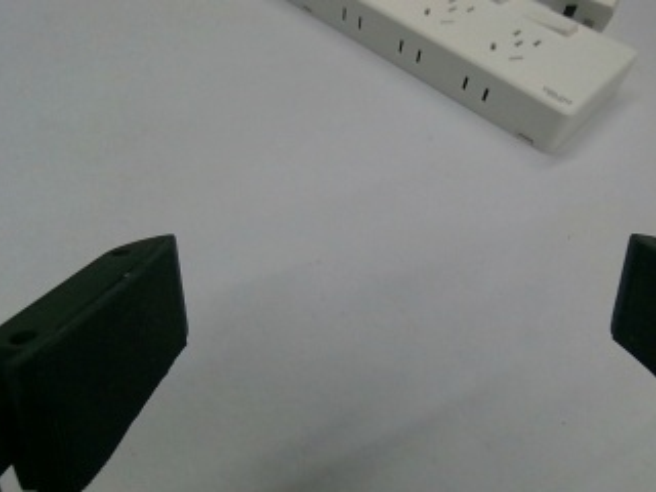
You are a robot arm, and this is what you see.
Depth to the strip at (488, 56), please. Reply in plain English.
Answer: Around 217 mm.
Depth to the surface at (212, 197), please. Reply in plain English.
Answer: Around 189 mm.
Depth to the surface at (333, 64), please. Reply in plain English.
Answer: Around 248 mm.
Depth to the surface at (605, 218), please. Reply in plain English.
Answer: Around 188 mm.
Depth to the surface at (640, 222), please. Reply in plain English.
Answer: Around 187 mm.
